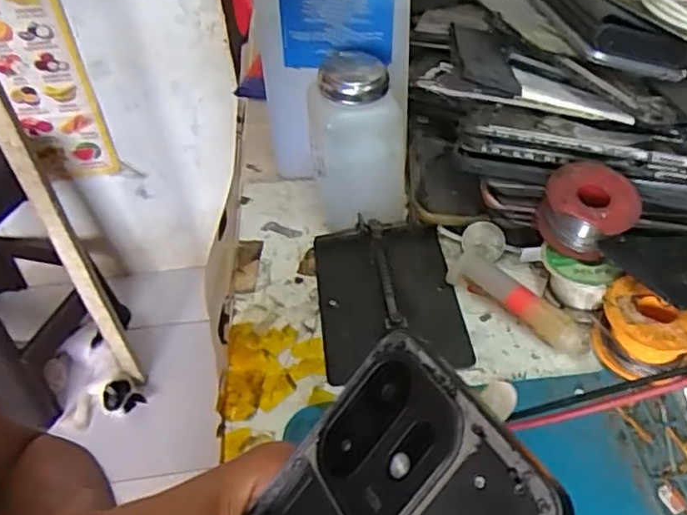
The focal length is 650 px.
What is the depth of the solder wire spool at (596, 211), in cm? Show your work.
Edge pixels: (536, 211), (641, 211)
Real size ~ 6.1 cm
Size in the image = 641 - 536 = 105 px
Distance = focal length * real size / size in the image = 650 * 6.1 / 105 = 37.8 cm
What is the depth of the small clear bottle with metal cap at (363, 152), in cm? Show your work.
Edge pixels: (346, 51), (367, 224)
Real size ~ 11.0 cm
Size in the image = sqrt((367 - 346)**2 + (224 - 51)**2) = 174 px
Distance = focal length * real size / size in the image = 650 * 11.0 / 174 = 41.1 cm
